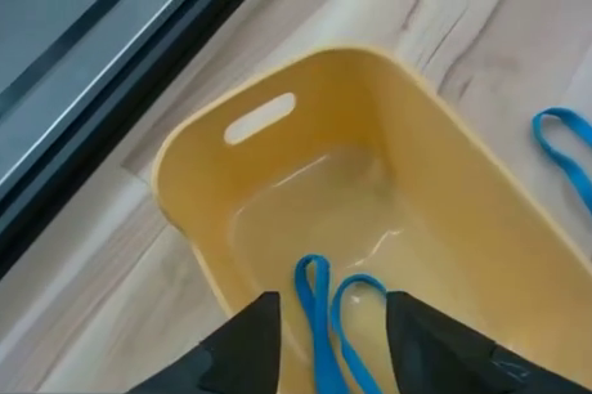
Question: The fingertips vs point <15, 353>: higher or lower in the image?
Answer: higher

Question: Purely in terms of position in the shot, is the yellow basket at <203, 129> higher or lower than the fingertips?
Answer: higher

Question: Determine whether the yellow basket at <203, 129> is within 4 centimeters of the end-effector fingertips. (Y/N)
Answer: N

